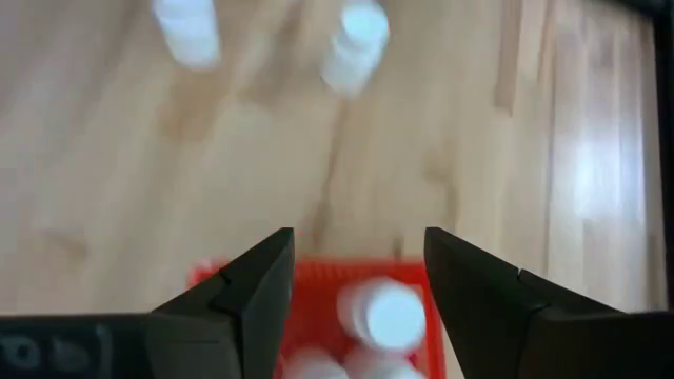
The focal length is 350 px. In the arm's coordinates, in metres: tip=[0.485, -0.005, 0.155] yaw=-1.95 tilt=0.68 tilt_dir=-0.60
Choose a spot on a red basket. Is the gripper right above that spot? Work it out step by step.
Red basket: at (321, 275)
Where the gripper would land: (311, 276)
Offset right in the picture ≈ 0.007 m
Offset up in the picture ≈ 0.001 m
Picture right, in the arm's axes = (cos(yaw), sin(yaw)) = (cos(-1.95), sin(-1.95)) = (-0.370, -0.929)
Picture up, in the arm's axes = (-sin(yaw), cos(yaw)) = (0.929, -0.370)
Move = offset right × picture right + offset up × picture up = 0.007 × (-0.370, -0.929) + 0.001 × (0.929, -0.370) = (-0.002, -0.007) m
New position = tip + move = (0.485, -0.005) + (-0.002, -0.007) = (0.483, -0.012) m
Distance to move = √((-0.002)² + (-0.007)²) = 0.007 m
Lined up (within 0.02 m)? 0.007 < 0.02, so yes
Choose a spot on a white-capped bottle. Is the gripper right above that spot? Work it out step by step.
White-capped bottle: at (185, 16)
Where the gripper would land: (311, 276)
Offset right in the picture ≈ -0.097 m
Offset up in the picture ≈ 0.169 m
Picture right, in the arm's axes = (cos(yaw), sin(yaw)) = (cos(-1.95), sin(-1.95)) = (-0.370, -0.929)
Picture up, in the arm's axes = (-sin(yaw), cos(yaw)) = (0.929, -0.370)
Move = offset right × picture right + offset up × picture up = -0.097 × (-0.370, -0.929) + 0.169 × (0.929, -0.370) = (0.193, 0.028) m
New position = tip + move = (0.485, -0.005) + (0.193, 0.028) = (0.678, 0.023) m
Distance to move = √(0.193² + 0.028²) = 0.195 m
Lined up (within 0.02 m)? 0.195 ≥ 0.02, so no
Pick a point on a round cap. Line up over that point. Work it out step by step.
Round cap: at (394, 311)
Where the gripper would land: (311, 276)
Offset right in the picture ≈ 0.038 m
Offset up in the picture ≈ -0.023 m
Picture right, in the arm's axes = (cos(yaw), sin(yaw)) = (cos(-1.95), sin(-1.95)) = (-0.370, -0.929)
Picture up, in the arm's axes = (-sin(yaw), cos(yaw)) = (0.929, -0.370)
Move = offset right × picture right + offset up × picture up = 0.038 × (-0.370, -0.929) + (-0.023) × (0.929, -0.370) = (-0.035, -0.027) m
New position = tip + move = (0.485, -0.005) + (-0.035, -0.027) = (0.450, -0.032) m
Distance to move = √((-0.035)² + (-0.027)²) = 0.044 m
Lined up before the move (within 0.02 m)? 0.044 ≥ 0.02, so no
